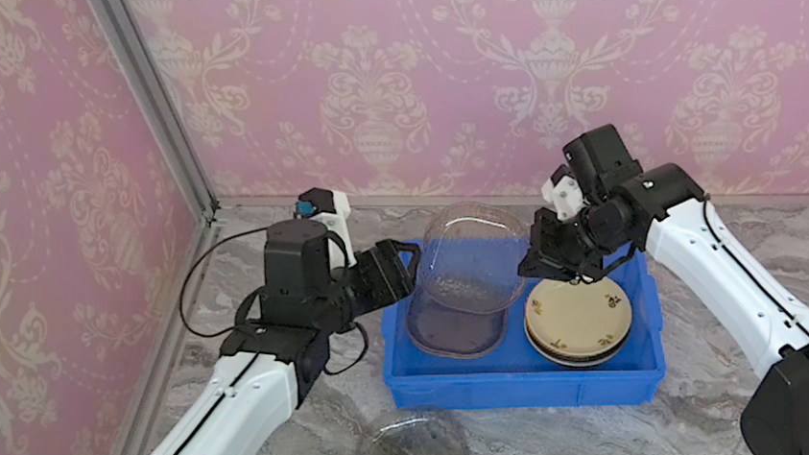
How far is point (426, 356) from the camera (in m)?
1.006
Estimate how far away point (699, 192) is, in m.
0.697
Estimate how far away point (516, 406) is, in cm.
98.9
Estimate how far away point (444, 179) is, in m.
1.245
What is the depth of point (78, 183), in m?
0.926
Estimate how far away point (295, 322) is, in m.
0.677
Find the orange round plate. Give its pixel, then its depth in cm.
(544, 352), 100.2 cm
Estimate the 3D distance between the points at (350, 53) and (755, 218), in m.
0.714
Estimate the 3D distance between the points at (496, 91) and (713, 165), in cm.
39.5
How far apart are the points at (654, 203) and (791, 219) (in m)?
0.631
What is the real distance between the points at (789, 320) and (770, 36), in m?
0.581
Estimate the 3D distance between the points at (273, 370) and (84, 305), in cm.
49.7
